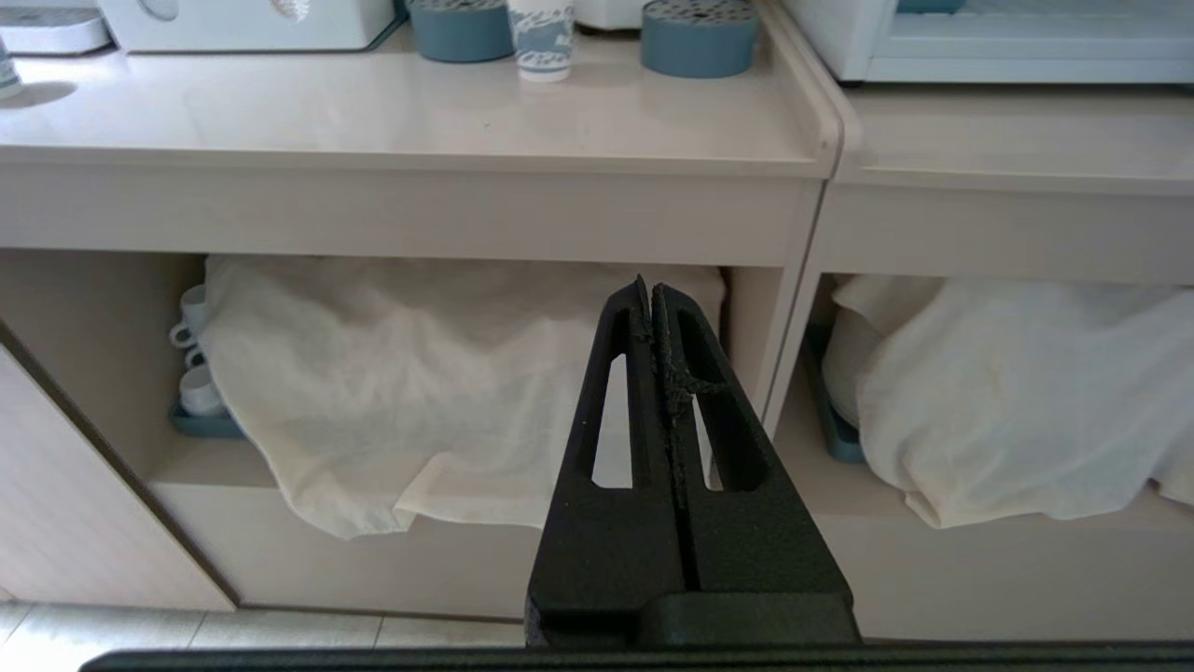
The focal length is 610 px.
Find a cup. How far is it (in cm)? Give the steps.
Position in the image: (553, 38)
Opposite edges: (514, 41), (572, 41)
Span in pixels = 572 - 514 = 58 px
Real span: about 5.5 cm
Distance = focal length * real span / span in pixels = 610 * 5.5 / 58 = 57.8 cm
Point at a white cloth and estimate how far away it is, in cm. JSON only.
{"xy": [395, 362], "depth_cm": 77.6}
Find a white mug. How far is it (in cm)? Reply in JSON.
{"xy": [184, 334], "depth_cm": 87.2}
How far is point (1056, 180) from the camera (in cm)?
46.0
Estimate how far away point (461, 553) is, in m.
0.90
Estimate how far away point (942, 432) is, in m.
0.77
